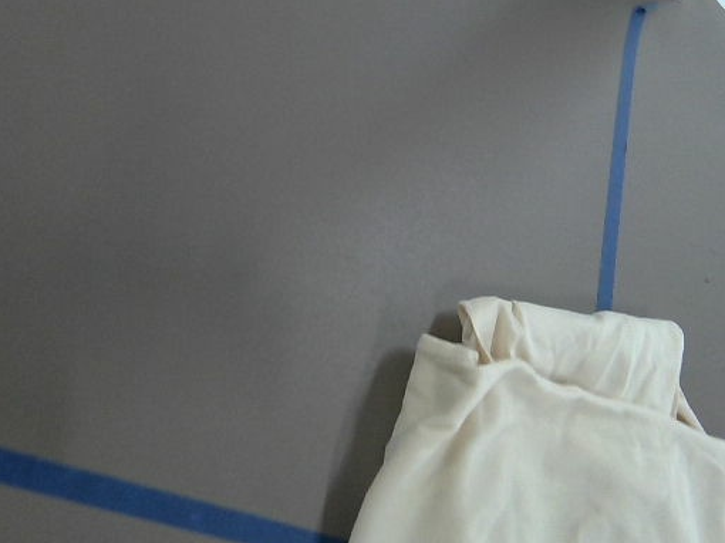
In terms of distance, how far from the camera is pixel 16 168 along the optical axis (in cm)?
21.7

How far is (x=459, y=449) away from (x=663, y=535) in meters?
0.116

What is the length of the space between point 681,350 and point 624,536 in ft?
0.342

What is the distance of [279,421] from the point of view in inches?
9.33

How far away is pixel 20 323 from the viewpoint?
0.206m

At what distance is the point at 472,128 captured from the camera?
1.038 feet

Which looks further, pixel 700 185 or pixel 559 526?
pixel 700 185

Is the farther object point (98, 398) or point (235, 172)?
point (235, 172)

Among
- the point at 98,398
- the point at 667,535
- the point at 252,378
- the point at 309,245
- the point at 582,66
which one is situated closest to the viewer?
the point at 98,398

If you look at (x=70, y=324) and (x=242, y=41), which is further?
(x=242, y=41)

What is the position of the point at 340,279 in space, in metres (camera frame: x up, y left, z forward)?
(-0.003, 0.009, 0.263)

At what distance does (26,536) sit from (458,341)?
172 millimetres

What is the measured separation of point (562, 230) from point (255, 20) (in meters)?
0.175

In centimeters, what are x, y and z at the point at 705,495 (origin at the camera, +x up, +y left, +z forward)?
(-11.0, -16.8, 32.5)

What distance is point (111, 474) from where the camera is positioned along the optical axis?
208 millimetres

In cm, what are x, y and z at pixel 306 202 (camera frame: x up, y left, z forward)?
(2.8, 2.2, 26.4)

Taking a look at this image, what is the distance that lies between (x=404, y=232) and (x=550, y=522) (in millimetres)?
132

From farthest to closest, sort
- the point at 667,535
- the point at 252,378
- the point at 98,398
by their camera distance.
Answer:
the point at 667,535
the point at 252,378
the point at 98,398

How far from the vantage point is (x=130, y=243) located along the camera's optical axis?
0.228 m

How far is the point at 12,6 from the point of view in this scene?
0.230 metres

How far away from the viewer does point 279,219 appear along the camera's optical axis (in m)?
0.257

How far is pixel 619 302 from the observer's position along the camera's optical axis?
1.097 feet

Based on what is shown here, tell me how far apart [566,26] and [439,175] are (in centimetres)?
14.0
